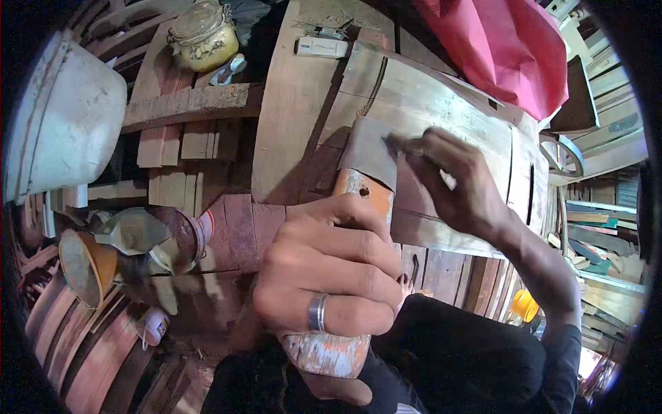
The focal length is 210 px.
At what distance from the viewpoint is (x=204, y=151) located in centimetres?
33.5

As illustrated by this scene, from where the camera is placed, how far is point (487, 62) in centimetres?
19.5

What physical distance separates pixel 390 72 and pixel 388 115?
7.1 cm

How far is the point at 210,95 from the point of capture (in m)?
0.265

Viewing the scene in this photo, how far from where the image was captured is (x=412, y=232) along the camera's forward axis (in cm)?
28.3

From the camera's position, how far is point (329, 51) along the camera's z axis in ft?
0.796

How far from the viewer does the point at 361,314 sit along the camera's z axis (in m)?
0.090

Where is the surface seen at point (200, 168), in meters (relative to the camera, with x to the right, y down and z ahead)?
(-0.270, -0.093, 0.386)

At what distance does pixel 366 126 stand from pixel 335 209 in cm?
13.0

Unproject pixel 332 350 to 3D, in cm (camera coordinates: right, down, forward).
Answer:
(0.2, 7.8, 10.1)

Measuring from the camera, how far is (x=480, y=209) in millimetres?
158

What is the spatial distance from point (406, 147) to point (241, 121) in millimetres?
350

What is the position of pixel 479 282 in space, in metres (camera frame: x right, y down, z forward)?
(0.989, 0.460, 1.068)

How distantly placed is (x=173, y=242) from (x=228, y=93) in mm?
612

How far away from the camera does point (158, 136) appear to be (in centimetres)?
30.3

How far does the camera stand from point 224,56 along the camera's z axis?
27.7 centimetres

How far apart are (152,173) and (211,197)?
171 millimetres
